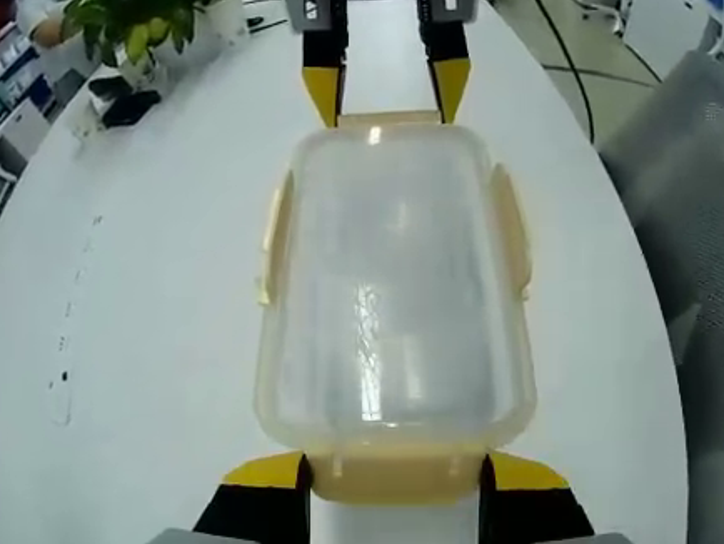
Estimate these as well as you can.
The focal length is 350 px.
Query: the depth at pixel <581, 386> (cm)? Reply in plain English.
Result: Somewhere near 20.3 centimetres.
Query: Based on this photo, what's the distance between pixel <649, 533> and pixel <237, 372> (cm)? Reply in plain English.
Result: Best guess: 34.2 centimetres.
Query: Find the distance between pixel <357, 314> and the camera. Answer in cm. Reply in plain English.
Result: It's about 14.2 centimetres away.
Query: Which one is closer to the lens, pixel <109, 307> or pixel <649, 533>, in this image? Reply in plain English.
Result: Pixel <649, 533> sits closer.
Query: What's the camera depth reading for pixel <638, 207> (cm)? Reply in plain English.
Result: 26.4 centimetres.
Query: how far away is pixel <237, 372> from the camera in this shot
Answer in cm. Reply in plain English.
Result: I'd estimate 24.9 centimetres.
